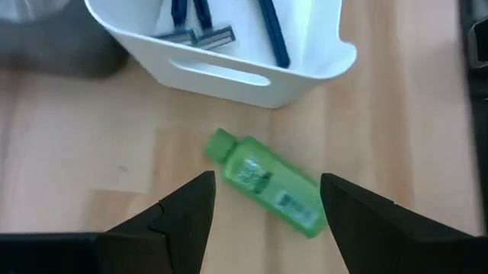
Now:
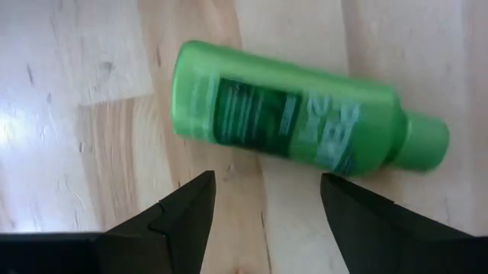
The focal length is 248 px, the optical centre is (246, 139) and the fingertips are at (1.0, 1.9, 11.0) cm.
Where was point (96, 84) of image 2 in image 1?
[112, 176]
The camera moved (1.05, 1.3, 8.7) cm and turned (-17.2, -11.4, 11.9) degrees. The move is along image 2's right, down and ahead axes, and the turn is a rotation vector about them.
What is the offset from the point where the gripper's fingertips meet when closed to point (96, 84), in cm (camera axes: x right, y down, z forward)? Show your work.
Match in image 1: (112, 176)
Lens distortion: small
Corrected for the turn = (112, 176) rotated by (17.2, 11.4, -11.9) degrees = (173, 121)
Parallax in x = 173 − 96 = 77 px
Pixels from centre = 173 − 246 = -73 px
Depth = (focal length × move right − pixels from centre × move ahead) / parallax = (248 × 1.05 − (-73) × 8.7) / 77 = (260.4 − (-635.1)) / 77 = 895.5 / 77 = 11.6 cm
Right of the camera = (x − centre x) × depth / focal length = (96 − 246) × 11.6 / 248 = -7.0 cm
Down from the camera = (y − centre y) × depth / focal length = (84 − 139) × 11.6 / 248 = -2.6 cm
From the fingertips = (right, down, depth) − fingertips = (-7.0, -2.6, 11.6) − (1.0, 1.9, 11.0) = (-8.0, -4.5, 0.6) cm
Between the fingers? no
